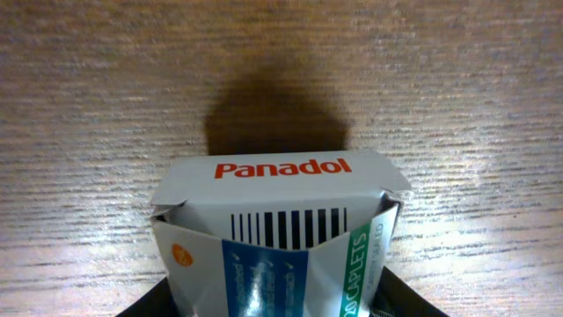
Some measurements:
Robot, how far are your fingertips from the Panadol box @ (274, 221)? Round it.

0.05 meters

